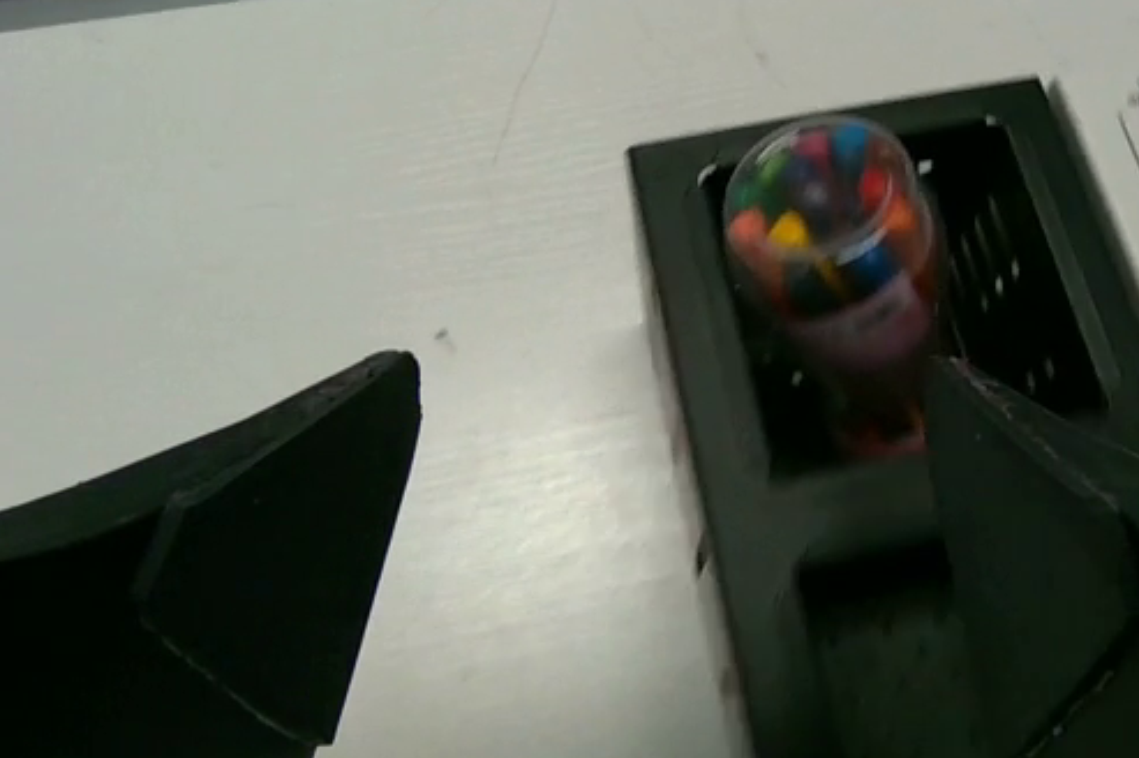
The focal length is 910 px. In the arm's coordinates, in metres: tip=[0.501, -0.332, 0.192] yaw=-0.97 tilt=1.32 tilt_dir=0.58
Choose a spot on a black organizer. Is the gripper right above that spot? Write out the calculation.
Black organizer: pixel (821, 544)
Spot straight below the gripper: (653, 543)
Gap right in the image: about 0.033 m
Gap up in the image: about -0.019 m
Image right, in the arm's axes = (cos(yaw), sin(yaw)) = (cos(-0.97), sin(-0.97)) = (0.565, -0.825)
Image up, in the arm's axes = (-sin(yaw), cos(yaw)) = (0.825, 0.565)
Move = gap right * image right + gap up * image up = 0.033 * (0.565, -0.825) + (-0.019) * (0.825, 0.565) = (0.003, -0.038) m
Goal = tip + move = (0.501, -0.332) + (0.003, -0.038) = (0.504, -0.370) m
Distance to move = sqrt(0.003^2 + (-0.038)^2) = 0.038 m
Lined up (within 0.02 m)? 0.038 >= 0.02, so no
